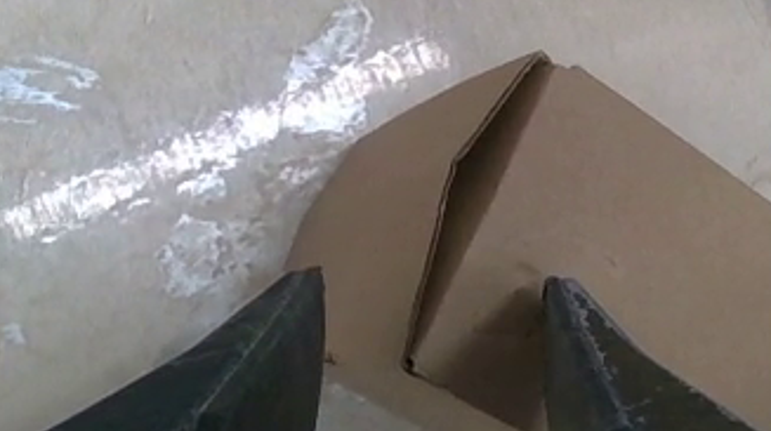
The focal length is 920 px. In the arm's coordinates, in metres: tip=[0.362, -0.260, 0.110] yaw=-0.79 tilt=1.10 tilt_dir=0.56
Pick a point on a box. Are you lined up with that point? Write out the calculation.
Box: at (526, 175)
Going straight down, the gripper lands at: (431, 298)
Offset right in the picture: about 0.015 m
Offset up in the picture: about 0.021 m
Picture right, in the arm's axes = (cos(yaw), sin(yaw)) = (cos(-0.79), sin(-0.79)) = (0.704, -0.710)
Picture up, in the arm's axes = (-sin(yaw), cos(yaw)) = (0.710, 0.704)
Move = offset right * picture right + offset up * picture up = 0.015 * (0.704, -0.710) + 0.021 * (0.710, 0.704) = (0.025, 0.004) m
Target = tip + move = (0.362, -0.260) + (0.025, 0.004) = (0.387, -0.256) m
Distance to move = sqrt(0.025^2 + 0.004^2) = 0.025 m
Lined up (within 0.02 m)? 0.025 >= 0.02, so no
